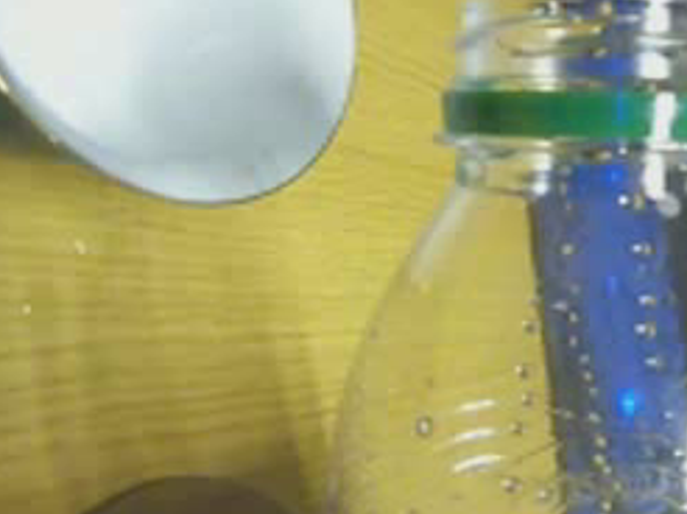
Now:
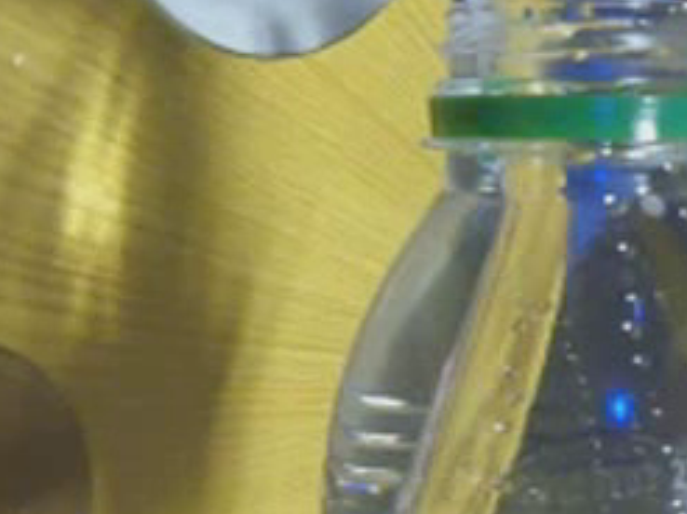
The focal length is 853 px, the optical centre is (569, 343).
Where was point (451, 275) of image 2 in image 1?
moved
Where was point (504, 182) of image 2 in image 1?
moved
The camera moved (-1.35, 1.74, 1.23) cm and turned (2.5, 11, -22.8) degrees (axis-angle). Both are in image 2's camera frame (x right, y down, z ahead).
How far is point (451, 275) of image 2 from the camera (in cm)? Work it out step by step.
Match in image 1: it moved, so can't triangulate
Depth: about 9.6 cm
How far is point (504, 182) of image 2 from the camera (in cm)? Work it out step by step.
Match in image 1: it moved, so can't triangulate
Depth: about 9.4 cm
